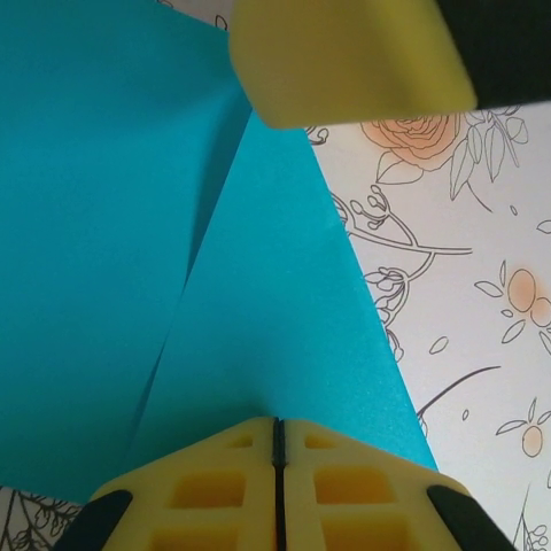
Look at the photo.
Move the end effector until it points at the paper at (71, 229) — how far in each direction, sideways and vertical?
4.1 centimeters left, then 4.2 centimeters up
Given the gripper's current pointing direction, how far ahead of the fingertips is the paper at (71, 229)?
1.3 centimeters
